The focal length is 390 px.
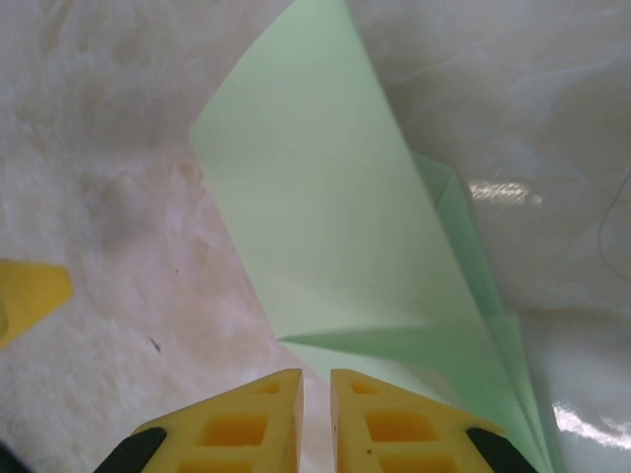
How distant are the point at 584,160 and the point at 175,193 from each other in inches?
6.61

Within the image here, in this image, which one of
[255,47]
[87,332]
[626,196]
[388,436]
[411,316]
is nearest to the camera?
[388,436]

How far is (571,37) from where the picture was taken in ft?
0.335

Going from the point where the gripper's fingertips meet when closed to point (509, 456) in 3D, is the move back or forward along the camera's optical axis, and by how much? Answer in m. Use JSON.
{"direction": "back", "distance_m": 0.038}

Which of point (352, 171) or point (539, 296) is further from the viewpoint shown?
point (352, 171)

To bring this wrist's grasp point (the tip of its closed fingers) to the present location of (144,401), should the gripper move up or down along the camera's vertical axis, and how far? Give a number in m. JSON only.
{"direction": "down", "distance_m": 0.061}

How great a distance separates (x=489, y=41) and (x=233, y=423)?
0.120 meters

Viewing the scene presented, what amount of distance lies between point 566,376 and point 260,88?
0.145 m

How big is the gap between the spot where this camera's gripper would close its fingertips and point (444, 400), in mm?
53

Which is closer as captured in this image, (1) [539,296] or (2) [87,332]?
(1) [539,296]

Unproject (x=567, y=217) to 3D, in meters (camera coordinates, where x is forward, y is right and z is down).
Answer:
(0.107, 0.070, -0.007)

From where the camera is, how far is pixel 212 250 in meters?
0.183

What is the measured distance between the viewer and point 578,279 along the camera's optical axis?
0.107 metres

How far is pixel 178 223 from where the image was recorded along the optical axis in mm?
194

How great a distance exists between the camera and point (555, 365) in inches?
4.43

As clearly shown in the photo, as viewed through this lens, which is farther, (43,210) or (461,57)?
(43,210)

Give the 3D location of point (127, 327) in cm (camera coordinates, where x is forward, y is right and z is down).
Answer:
(23.0, -11.3, 5.2)

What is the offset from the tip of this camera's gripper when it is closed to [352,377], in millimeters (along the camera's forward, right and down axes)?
(-10, 7, -6)

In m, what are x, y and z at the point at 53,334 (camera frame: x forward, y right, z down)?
(0.285, -0.195, 0.070)

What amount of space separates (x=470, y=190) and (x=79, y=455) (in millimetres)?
332

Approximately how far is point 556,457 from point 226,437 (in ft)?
0.338

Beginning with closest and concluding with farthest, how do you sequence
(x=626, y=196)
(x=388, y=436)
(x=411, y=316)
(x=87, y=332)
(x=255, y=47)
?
(x=388, y=436) → (x=626, y=196) → (x=411, y=316) → (x=255, y=47) → (x=87, y=332)

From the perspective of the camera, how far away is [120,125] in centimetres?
21.0

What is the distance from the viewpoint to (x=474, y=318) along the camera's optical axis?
4.67 inches

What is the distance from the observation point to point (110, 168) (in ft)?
0.723

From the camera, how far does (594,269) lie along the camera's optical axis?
0.105 metres
